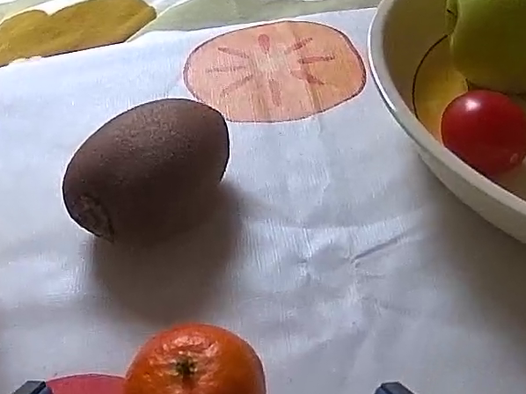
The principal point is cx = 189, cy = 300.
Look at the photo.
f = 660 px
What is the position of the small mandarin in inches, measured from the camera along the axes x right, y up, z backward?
(-0.1, -1.6, -6.5)

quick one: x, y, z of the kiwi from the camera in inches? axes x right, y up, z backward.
(-0.8, 0.8, -8.6)

